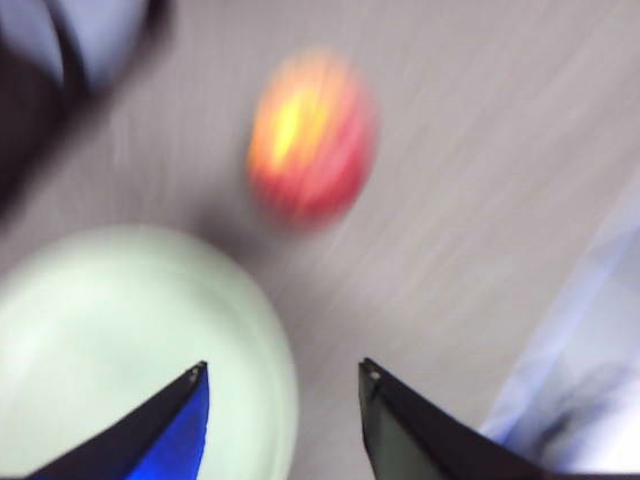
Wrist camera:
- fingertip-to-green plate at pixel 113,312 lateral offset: 109 millimetres to the left.
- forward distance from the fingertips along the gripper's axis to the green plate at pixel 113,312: 184 millimetres.
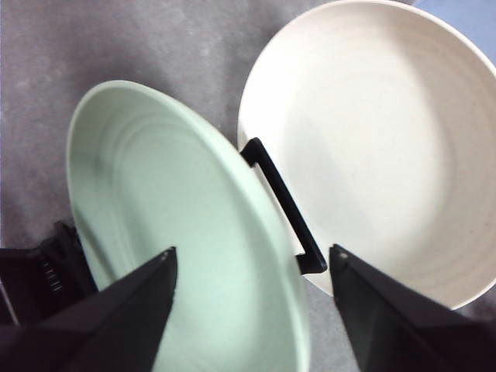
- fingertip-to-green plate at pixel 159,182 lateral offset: 54 millimetres to the left.
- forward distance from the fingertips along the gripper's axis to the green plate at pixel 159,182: 73 millimetres.
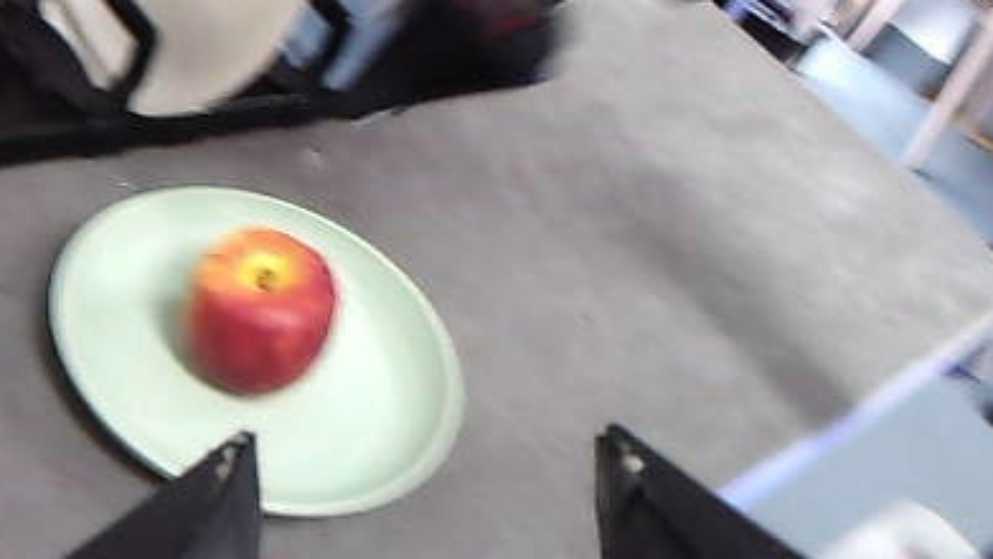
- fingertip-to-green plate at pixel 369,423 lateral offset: 30 millimetres to the left.
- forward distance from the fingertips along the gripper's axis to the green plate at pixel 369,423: 384 millimetres.
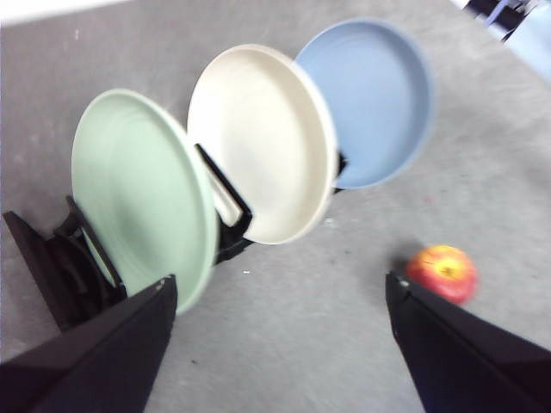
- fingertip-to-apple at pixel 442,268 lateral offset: 177 millimetres to the right.
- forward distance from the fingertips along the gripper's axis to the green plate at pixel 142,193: 236 millimetres.
